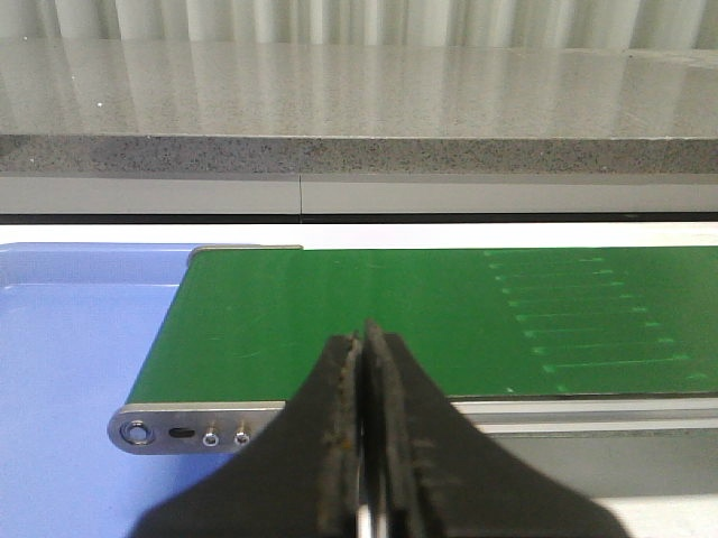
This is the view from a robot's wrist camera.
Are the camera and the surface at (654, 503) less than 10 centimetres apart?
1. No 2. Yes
1. No
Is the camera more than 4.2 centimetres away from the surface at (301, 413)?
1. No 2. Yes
2. Yes
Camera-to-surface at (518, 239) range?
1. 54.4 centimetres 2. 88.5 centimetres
1. 54.4 centimetres
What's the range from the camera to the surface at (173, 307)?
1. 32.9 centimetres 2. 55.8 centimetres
1. 32.9 centimetres
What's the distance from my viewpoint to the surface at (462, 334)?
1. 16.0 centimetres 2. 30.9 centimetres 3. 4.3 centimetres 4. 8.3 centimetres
2. 30.9 centimetres
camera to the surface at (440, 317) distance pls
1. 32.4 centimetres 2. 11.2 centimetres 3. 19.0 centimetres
1. 32.4 centimetres
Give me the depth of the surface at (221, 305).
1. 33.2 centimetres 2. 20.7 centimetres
1. 33.2 centimetres
